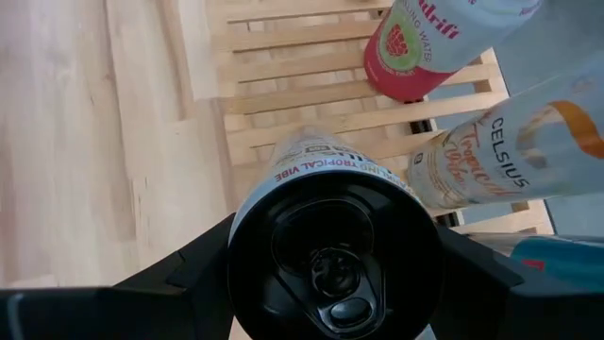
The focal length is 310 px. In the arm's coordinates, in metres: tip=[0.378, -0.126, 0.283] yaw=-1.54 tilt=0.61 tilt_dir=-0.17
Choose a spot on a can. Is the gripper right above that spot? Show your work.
Can: at (332, 241)
Spot straight below the gripper: (328, 223)
Gap right in the image ≈ -0.006 m
Gap up in the image ≈ -0.006 m
Image right, in the arm's axes = (cos(yaw), sin(yaw)) = (cos(-1.54), sin(-1.54)) = (0.031, -1.000)
Image up, in the arm's axes = (-sin(yaw), cos(yaw)) = (1.000, 0.031)
Move = gap right × image right + gap up × image up = -0.006 × (0.031, -1.000) + (-0.006) × (1.000, 0.031) = (-0.006, 0.006) m
Goal = tip + move = (0.378, -0.126) + (-0.006, 0.006) = (0.372, -0.120) m
Distance to move = √((-0.006)² + 0.006²) = 0.008 m
Lined up (within 0.02 m)? 0.008 < 0.02, so yes
